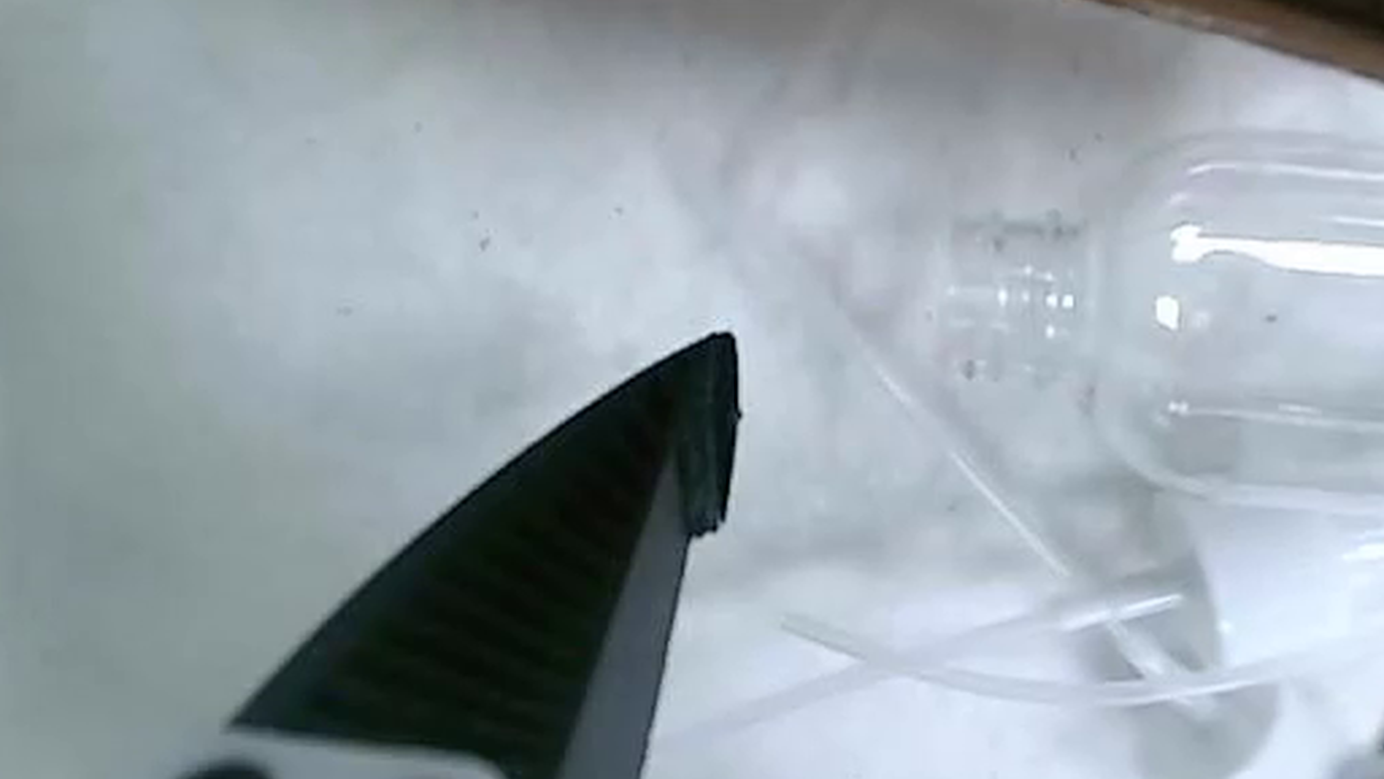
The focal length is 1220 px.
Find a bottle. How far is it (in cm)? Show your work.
Pixel: (1304, 320)
Edge pixels: (1297, 503), (1317, 138)
Span in pixels = √((1317 − 1297)² + (503 − 138)²) = 366 px
Real span ≈ 4.9 cm
Distance = focal length × real span ÷ span in pixels = 1220 × 4.9 ÷ 366 = 16.3 cm
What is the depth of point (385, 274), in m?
0.16
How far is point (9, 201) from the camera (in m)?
0.16
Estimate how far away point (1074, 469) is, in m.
0.17
